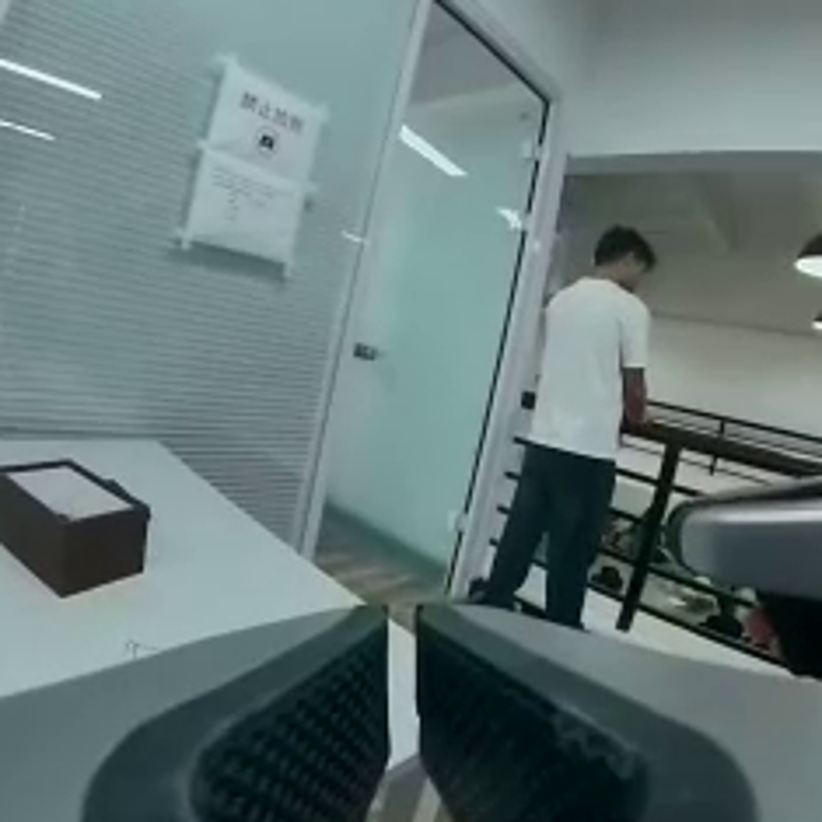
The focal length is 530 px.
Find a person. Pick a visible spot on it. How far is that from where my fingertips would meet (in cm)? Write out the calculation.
Where the fingertips would meet: at (444, 596), depth ≈ 11.0 cm
Person: at (585, 411), depth ≈ 193.0 cm
Forward = object depth - fingertip depth = 193.0 - 11.0 = 182.0 cm
Right of the fingertips ≈ 66.3 cm
Down from the fingertips ≈ 16.5 cm
Distance = sqrt(forward^2 + right^2 + down^2) = sqrt(182.0^2 + 66.3^2 + 16.5^2) = 194.4 cm
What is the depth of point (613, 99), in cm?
246.2
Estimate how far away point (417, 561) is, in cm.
246.5
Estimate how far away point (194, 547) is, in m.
0.74
